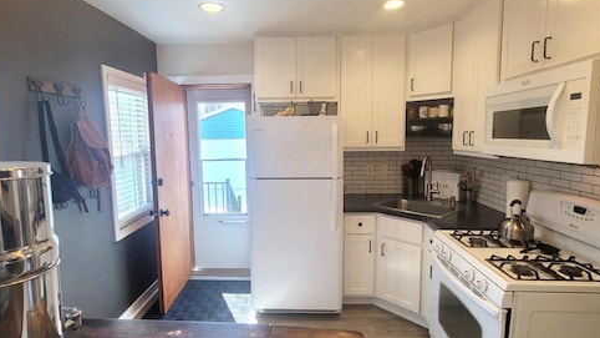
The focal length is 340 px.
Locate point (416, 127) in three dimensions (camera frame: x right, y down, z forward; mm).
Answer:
(998, -352, 3001)

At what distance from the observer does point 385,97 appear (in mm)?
3006

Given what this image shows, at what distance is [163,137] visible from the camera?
2.80 metres

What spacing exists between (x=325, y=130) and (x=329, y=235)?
816mm

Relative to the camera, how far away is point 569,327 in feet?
4.85

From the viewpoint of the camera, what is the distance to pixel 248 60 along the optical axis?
327 cm

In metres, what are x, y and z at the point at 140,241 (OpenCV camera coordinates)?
(-1.41, 0.64, 2.95)

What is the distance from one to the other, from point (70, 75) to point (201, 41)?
1.36 meters

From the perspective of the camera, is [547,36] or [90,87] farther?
[90,87]

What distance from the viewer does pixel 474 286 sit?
1.68m

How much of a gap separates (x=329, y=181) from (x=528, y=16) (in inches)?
60.3

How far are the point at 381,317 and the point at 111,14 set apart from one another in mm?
3101

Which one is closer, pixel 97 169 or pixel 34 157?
pixel 34 157

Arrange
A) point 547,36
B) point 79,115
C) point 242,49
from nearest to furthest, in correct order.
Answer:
point 547,36 < point 79,115 < point 242,49

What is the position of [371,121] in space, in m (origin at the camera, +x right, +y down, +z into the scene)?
(0.62, -0.41, 3.03)

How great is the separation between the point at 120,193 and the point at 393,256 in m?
2.22

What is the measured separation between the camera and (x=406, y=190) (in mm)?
3220

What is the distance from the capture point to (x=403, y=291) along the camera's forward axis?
2689 mm

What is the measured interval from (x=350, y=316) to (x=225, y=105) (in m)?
2.33

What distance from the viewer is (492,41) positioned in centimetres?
221

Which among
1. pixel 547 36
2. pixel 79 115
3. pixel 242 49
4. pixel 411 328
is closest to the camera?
pixel 547 36

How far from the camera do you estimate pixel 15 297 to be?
2.31 feet

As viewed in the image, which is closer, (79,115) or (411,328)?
(79,115)
